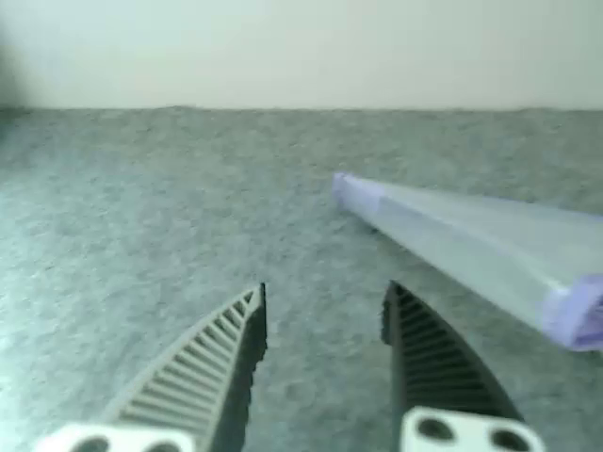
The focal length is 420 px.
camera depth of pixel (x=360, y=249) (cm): 34
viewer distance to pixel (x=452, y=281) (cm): 32
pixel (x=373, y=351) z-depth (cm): 28
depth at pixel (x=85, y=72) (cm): 46
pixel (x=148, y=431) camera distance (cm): 7
